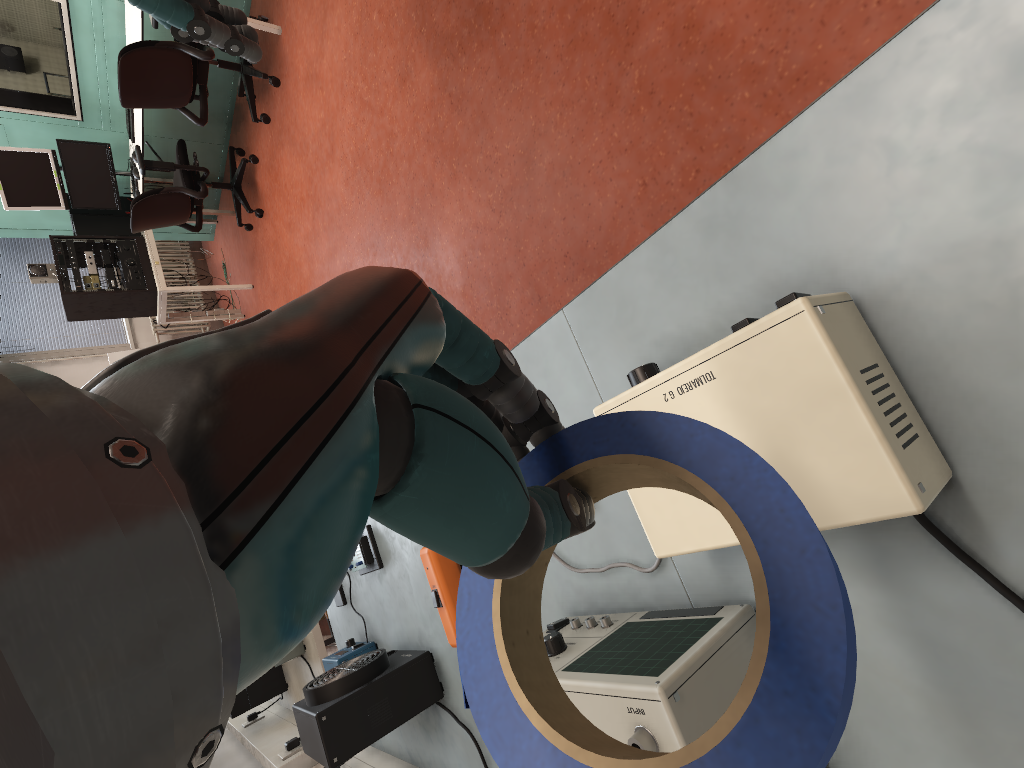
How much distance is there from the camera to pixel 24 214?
4476 mm

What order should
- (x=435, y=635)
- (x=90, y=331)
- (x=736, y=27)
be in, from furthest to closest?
(x=90, y=331), (x=736, y=27), (x=435, y=635)

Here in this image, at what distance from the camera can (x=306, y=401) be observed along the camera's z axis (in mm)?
71

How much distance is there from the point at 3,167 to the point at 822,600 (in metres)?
5.424

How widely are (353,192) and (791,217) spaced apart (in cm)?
284.3

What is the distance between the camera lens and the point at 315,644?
5.538ft

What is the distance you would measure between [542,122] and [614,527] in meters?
1.516

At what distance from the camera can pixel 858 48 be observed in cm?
101.3

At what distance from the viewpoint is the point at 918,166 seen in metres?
0.323

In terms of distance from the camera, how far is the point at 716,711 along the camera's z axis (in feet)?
1.252

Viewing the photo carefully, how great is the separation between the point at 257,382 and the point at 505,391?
0.109 m

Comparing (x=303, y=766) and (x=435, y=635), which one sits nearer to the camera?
(x=435, y=635)

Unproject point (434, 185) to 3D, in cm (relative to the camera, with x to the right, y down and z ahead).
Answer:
(-34.0, -87.1, 221.7)

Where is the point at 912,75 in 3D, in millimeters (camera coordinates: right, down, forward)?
(252, -194, 318)

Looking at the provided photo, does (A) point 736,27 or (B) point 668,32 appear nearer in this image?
(A) point 736,27

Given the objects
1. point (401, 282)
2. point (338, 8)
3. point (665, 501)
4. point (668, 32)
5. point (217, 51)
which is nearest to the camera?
point (401, 282)

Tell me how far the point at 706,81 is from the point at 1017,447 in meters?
1.242

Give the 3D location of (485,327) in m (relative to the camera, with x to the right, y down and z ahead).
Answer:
(-0.110, -0.235, 2.099)

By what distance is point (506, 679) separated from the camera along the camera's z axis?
148 mm

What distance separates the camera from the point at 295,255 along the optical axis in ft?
12.182

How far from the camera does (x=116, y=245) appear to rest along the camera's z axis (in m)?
4.352

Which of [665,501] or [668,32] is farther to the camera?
[668,32]

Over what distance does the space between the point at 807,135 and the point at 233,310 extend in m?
5.600
